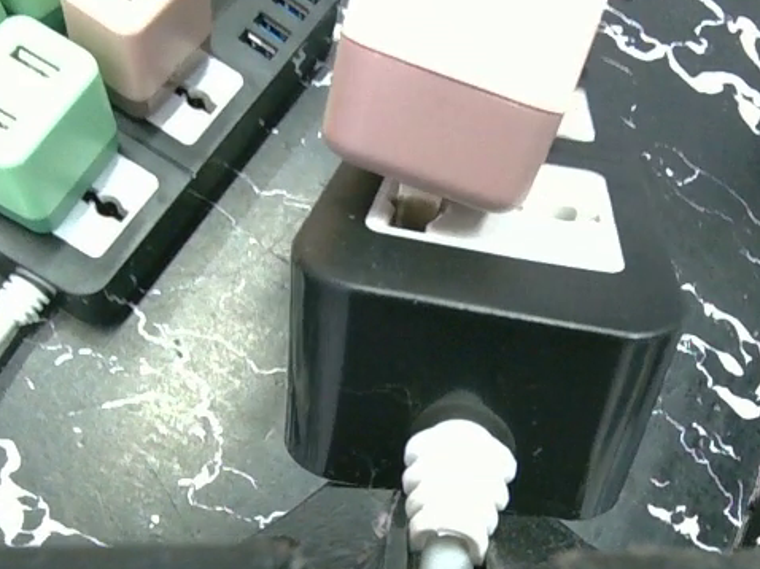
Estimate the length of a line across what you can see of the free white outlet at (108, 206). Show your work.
Physical size ≈ 3.3 cm
Edges: (75, 248), (140, 168)
Size in the image = √((140 - 75)² + (248 - 168)²) = 103 px
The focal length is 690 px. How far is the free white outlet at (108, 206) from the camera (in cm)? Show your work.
Distance from the camera = focal length · physical size / size in the image = 690 · 3.3 / 103 = 22.1 cm
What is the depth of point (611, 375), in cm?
8.1
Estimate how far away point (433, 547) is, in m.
0.082
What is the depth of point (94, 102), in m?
0.190
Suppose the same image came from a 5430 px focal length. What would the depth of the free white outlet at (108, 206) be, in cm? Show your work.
Distance from the camera = focal length · physical size / size in the image = 5430 · 3.3 / 103 = 174.0 cm
